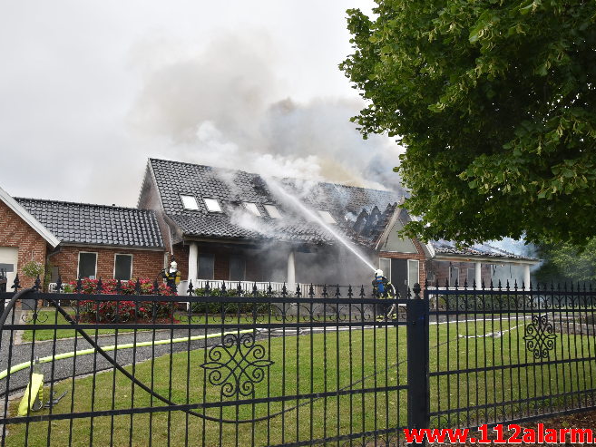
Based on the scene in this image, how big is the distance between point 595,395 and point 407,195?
28541 millimetres

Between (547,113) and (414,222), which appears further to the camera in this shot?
(414,222)

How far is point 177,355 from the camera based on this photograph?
9.11 m

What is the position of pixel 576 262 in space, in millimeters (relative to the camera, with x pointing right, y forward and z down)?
(17245, 31577, 2416)

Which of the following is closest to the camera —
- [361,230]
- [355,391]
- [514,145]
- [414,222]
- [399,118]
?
[355,391]

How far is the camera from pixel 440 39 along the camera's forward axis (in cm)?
556

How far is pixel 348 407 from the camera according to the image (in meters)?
6.11

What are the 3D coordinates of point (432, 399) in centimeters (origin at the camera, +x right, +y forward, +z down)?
(171, 649, 224)

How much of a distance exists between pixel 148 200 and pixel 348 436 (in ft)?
72.3

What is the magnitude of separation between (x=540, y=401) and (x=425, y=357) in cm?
235

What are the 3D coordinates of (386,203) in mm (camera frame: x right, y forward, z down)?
(5093, 29203, -1142)

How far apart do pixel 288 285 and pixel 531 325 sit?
14819 mm

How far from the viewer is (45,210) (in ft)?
67.1

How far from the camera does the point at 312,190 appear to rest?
26.5 metres

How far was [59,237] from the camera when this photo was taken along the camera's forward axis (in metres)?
18.9

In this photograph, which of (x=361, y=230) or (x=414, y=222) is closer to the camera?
(x=414, y=222)

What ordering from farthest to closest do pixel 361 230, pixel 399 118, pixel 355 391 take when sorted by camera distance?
pixel 361 230 > pixel 399 118 > pixel 355 391

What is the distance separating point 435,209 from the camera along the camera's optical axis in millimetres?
7508

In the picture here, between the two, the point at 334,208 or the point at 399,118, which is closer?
the point at 399,118

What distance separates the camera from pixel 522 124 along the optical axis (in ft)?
17.2

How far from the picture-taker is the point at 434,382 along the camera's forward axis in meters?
7.48

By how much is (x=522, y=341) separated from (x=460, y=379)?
14.1 ft

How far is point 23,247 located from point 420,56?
16.2 meters
